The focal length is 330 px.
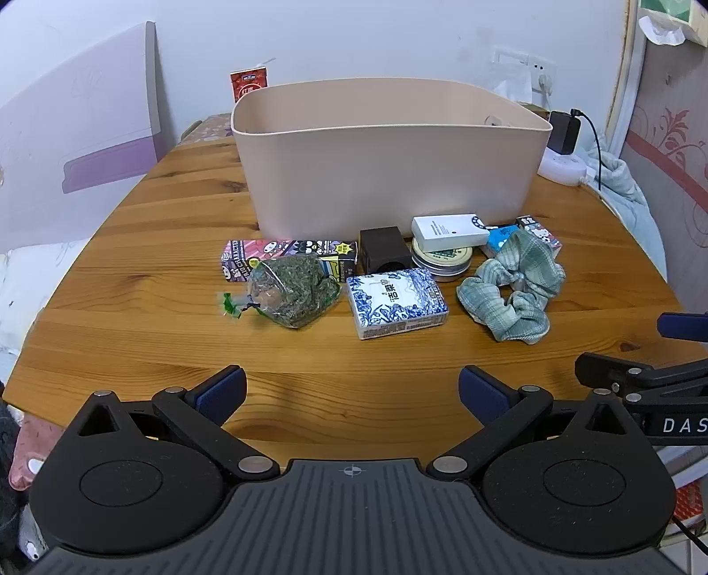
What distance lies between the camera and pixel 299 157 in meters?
0.214

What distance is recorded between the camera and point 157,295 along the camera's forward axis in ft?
0.856

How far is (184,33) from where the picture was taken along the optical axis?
1.667 feet

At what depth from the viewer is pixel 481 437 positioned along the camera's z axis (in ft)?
0.229

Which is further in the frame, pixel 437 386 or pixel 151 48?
pixel 151 48

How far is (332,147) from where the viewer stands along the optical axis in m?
0.212

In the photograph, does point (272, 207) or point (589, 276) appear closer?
point (272, 207)

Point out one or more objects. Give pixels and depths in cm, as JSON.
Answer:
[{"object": "round tin", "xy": [443, 261], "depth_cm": 25.7}, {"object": "red carton", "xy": [249, 84], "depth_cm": 42.6}, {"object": "black block", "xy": [383, 254], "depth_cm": 24.6}, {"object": "cartoon carton", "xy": [301, 247], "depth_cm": 26.4}, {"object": "blue-and-white box", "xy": [396, 301], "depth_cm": 22.6}, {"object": "wooden table", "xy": [133, 310], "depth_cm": 24.8}]

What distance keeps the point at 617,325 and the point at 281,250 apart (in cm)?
30.9

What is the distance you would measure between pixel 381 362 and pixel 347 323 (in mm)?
41

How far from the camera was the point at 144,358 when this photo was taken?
0.215 meters

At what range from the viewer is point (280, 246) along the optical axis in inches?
10.43

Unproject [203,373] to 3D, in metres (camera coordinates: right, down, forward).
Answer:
(-0.105, 0.058, 0.209)

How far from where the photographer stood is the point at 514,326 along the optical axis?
0.218 m

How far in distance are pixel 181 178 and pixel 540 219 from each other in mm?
496

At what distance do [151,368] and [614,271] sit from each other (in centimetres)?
45.4

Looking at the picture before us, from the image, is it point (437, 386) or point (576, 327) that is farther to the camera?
point (576, 327)

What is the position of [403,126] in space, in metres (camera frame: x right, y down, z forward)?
(0.034, -0.113, 0.207)
